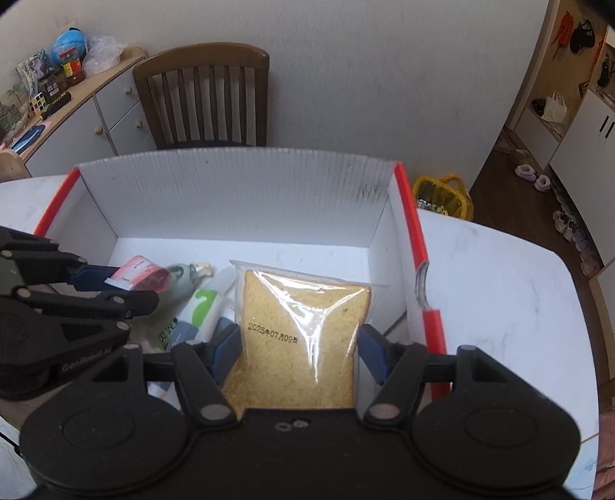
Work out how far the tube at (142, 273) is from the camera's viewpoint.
Depth: 17.6 centimeters.

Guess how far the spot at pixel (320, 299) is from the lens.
That's 15.3 centimeters.

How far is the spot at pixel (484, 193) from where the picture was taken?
It's roughly 152.7 centimeters from the lens.

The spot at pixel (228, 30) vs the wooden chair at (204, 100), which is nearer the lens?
The closer one is the spot at pixel (228, 30).

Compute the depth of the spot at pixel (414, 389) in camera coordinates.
Somewhere near 6.6 centimeters.

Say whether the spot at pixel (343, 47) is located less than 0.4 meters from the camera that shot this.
No.

